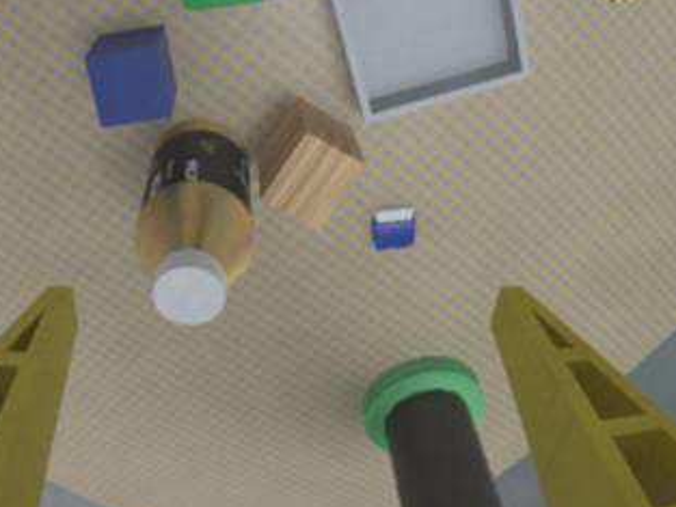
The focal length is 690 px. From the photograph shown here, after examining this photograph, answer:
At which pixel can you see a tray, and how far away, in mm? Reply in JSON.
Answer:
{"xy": [428, 22], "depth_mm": 353}

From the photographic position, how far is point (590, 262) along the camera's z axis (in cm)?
46.6

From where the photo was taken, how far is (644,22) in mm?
373

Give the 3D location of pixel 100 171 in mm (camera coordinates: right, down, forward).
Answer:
(-136, -46, 378)

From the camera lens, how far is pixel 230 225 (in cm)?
30.1

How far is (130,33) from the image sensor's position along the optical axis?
0.328 metres

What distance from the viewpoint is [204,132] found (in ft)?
1.160

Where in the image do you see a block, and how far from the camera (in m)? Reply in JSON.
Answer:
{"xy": [132, 76], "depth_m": 0.310}

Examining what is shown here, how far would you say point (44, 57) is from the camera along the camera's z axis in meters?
0.336

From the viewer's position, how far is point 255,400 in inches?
19.45

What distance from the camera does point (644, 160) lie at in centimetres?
42.7
